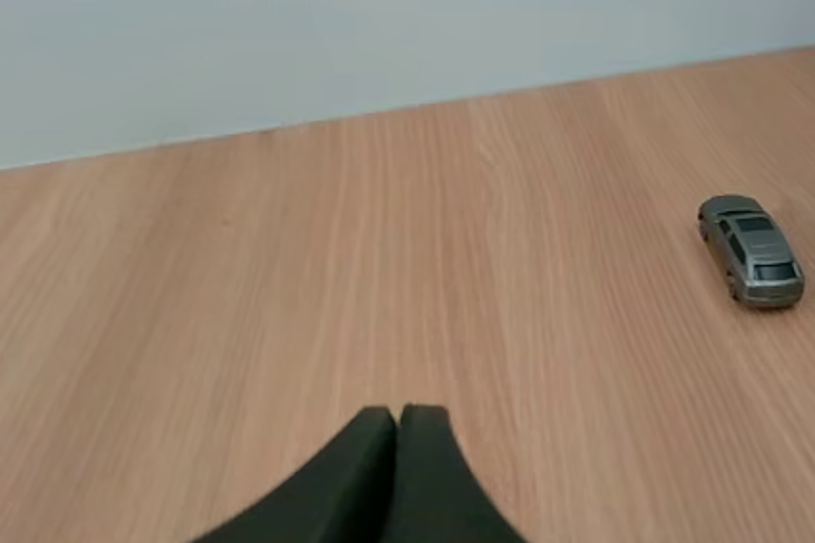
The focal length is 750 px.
The width across the small grey toy car works out to 0.027 m.
The distance from the camera to the small grey toy car comes out to 0.305 m.
